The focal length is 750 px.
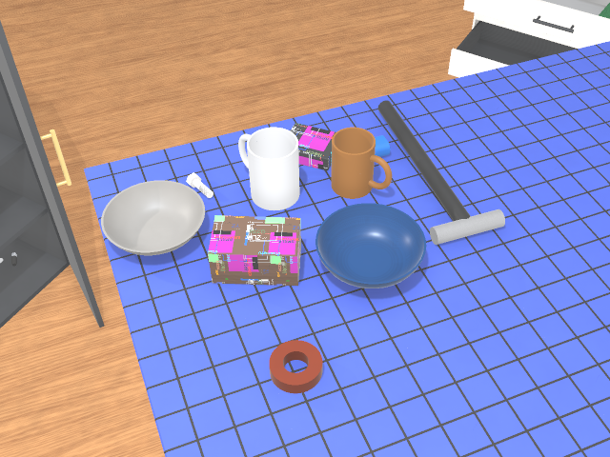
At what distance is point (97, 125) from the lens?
2736 mm

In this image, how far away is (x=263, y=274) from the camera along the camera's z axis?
1.02 metres

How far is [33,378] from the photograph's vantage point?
199.5 cm

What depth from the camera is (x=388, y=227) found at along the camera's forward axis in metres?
1.09

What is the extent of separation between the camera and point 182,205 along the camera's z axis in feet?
3.72

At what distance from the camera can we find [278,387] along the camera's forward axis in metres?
0.93

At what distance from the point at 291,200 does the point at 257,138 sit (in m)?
0.11

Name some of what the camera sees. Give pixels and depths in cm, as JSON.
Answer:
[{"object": "hammer", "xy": [439, 187], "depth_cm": 114.1}, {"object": "box", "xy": [314, 146], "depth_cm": 120.8}, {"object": "bowl", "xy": [152, 217], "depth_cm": 113.1}]

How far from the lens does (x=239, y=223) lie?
3.406 ft

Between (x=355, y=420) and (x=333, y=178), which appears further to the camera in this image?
(x=333, y=178)

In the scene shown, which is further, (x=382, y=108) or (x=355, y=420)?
(x=382, y=108)

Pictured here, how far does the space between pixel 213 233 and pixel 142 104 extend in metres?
1.92

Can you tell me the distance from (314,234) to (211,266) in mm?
171

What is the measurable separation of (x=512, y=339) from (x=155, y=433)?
116.7 cm

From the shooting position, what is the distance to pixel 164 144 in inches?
104.61

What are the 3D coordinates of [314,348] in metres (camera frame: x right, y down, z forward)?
(0.011, 0.151, 0.943)

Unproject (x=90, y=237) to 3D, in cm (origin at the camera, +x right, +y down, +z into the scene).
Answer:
(-66.3, 2.8, 234.7)
